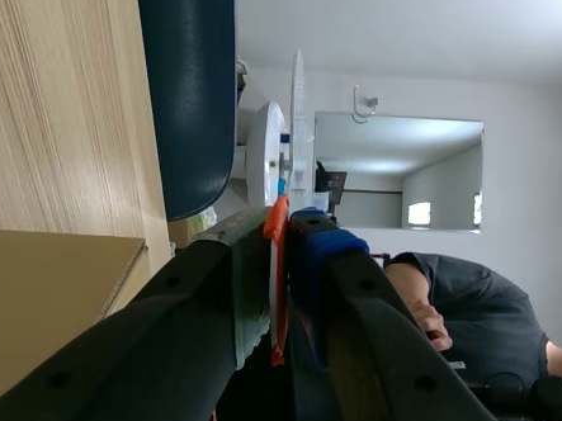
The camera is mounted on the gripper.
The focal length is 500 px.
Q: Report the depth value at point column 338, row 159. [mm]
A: 2942
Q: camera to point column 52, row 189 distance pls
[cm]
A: 33.6
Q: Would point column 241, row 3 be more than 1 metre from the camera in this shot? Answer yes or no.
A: Yes.
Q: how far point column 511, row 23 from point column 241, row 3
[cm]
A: 112.9
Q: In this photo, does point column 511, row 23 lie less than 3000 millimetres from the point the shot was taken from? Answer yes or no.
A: Yes.
